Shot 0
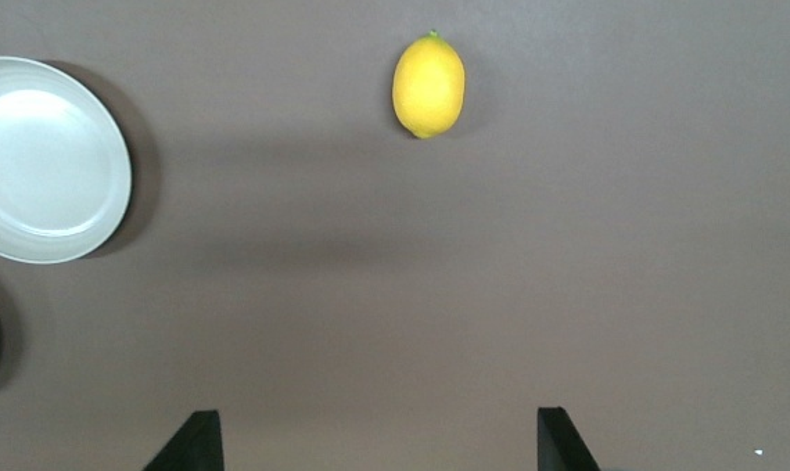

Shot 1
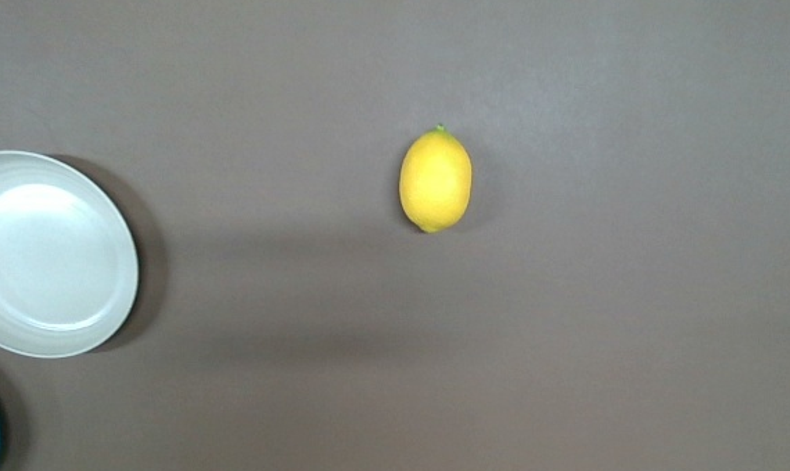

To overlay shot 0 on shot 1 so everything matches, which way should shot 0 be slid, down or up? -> Down
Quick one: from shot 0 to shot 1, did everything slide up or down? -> Down
